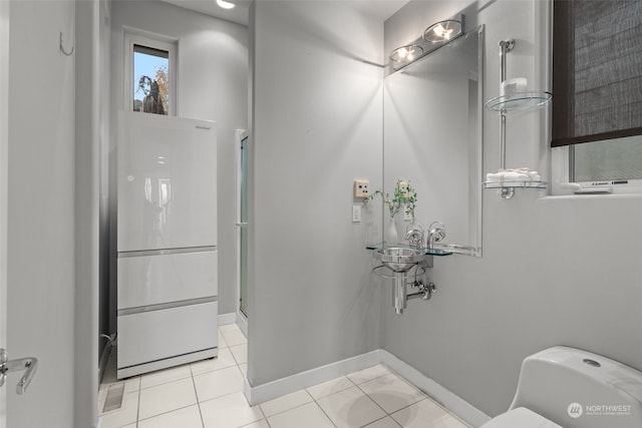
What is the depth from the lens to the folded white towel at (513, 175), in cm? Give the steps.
Edges: (485, 177), (540, 176)
Actual size across the line of sight: about 25.8 cm
Size in the image = sqrt((540 - 485)^2 + (177 - 176)^2) = 55 px
Focal length: about 300 px
Distance from the camera = focal length * actual size / size in the image = 300 * 25.8 / 55 = 140.7 cm
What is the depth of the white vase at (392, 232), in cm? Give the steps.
Edges: (391, 217), (391, 245)
Actual size across the line of sight: about 20.5 cm
Size in the image = 245 - 217 = 28 px
Distance from the camera = focal length * actual size / size in the image = 300 * 20.5 / 28 = 219.6 cm
